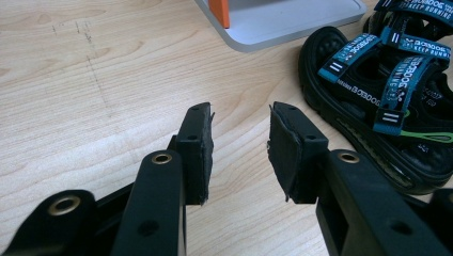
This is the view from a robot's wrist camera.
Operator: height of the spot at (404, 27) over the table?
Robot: 7.3 centimetres
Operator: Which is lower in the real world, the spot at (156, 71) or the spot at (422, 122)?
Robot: the spot at (156, 71)
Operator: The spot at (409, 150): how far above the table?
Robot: 3.9 centimetres
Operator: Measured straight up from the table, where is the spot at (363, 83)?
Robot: 5.2 centimetres
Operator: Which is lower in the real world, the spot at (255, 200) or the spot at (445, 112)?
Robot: the spot at (255, 200)
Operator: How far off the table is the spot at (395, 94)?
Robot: 6.7 centimetres
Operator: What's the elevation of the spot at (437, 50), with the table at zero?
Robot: 7.9 centimetres
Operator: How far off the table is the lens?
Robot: 18.2 centimetres
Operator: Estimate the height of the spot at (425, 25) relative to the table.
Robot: 7.4 centimetres
